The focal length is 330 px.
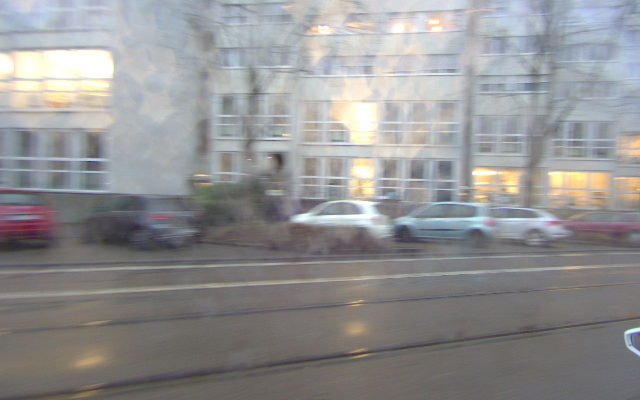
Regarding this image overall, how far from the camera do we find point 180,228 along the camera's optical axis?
29.0ft

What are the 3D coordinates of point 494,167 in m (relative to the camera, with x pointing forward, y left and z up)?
(25.24, -13.20, 2.57)

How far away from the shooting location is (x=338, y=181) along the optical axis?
2528 centimetres

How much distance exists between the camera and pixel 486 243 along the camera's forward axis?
37.3ft

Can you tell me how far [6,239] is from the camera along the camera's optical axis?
9.13 m

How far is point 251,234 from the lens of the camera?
10346 millimetres

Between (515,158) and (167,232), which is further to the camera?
(515,158)

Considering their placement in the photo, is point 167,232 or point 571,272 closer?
point 571,272

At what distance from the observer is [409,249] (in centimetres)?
967

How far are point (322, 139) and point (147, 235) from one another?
16034 mm

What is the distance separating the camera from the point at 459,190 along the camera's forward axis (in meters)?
21.7

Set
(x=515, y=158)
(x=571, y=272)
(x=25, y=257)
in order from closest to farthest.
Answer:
(x=571, y=272), (x=25, y=257), (x=515, y=158)

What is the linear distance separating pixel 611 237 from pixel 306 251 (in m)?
13.4

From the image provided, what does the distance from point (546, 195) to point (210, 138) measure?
85.8ft

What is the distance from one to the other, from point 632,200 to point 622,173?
328 centimetres

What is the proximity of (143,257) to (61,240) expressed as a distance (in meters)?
3.63

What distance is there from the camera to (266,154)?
21.7 m

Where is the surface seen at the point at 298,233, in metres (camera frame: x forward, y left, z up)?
(9.52, 0.69, -0.86)

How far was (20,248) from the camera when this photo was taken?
796 centimetres

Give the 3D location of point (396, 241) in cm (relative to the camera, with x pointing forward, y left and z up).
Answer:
(1162, -261, -133)

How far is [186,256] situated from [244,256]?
51.3 inches

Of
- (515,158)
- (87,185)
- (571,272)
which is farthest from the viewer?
(515,158)

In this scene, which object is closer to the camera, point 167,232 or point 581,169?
point 167,232
